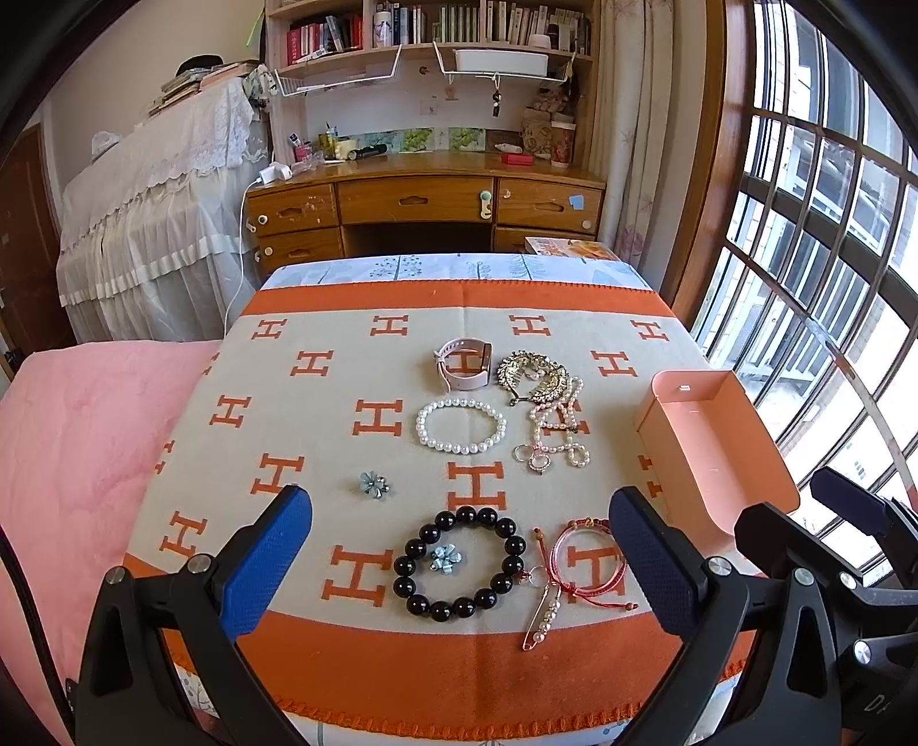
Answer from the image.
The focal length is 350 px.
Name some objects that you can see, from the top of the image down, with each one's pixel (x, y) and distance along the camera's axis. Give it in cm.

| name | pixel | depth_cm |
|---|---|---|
| wooden desk | [437, 201] | 97.0 |
| book | [579, 248] | 86.5 |
| pearl necklace | [536, 455] | 29.3 |
| blue flower earring | [374, 485] | 26.5 |
| red string bracelet | [550, 558] | 22.8 |
| blue flower earring | [445, 558] | 22.2 |
| black bead bracelet | [417, 604] | 19.9 |

